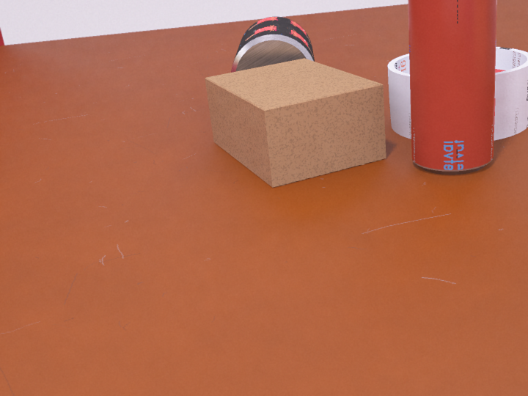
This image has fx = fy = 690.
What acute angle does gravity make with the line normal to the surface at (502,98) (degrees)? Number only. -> 89
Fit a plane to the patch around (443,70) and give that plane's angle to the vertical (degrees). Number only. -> 0
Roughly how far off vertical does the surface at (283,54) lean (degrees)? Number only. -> 0
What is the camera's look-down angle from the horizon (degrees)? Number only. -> 23
